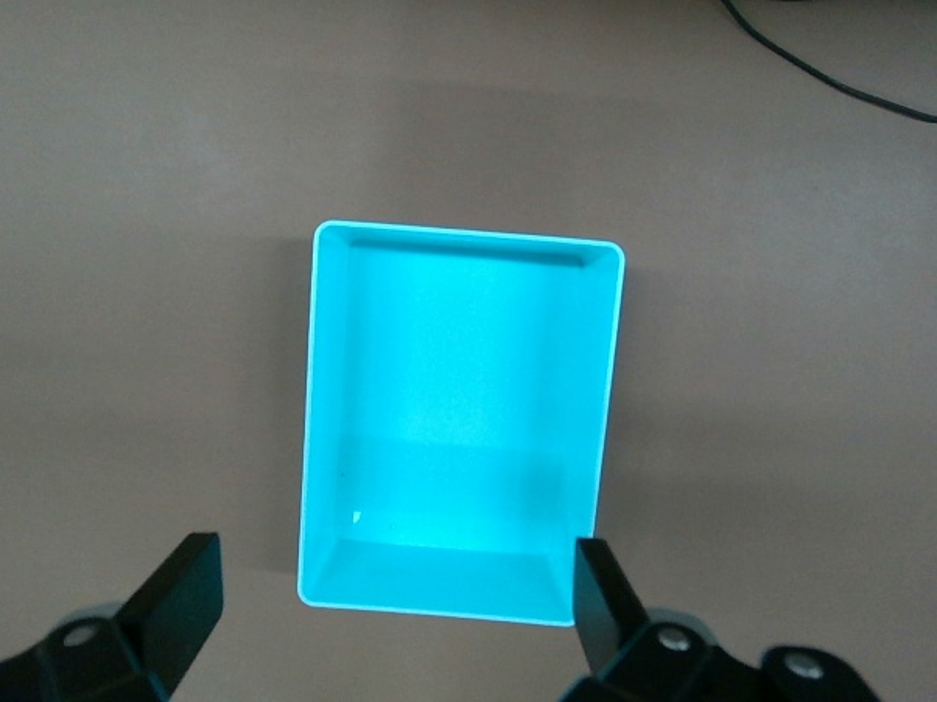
distance from fingertips to the turquoise bin at 461,344: 41.8 cm
